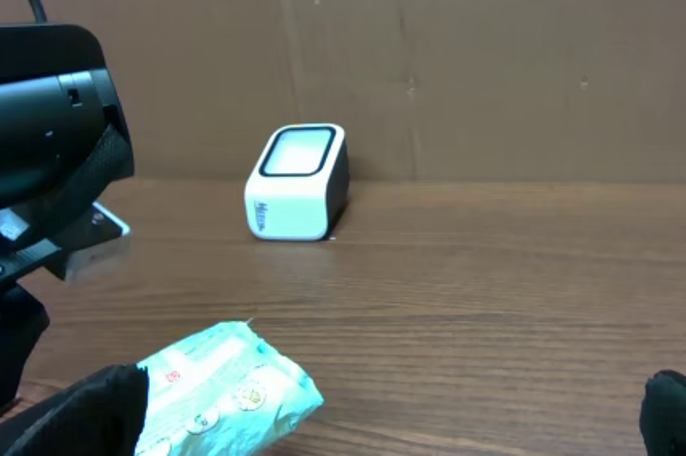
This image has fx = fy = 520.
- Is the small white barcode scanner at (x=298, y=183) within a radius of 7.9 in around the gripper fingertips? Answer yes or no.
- no
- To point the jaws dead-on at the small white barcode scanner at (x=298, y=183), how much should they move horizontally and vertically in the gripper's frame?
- 3.9 in left, then 5.0 in down
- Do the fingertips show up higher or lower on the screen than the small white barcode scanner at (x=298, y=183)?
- lower
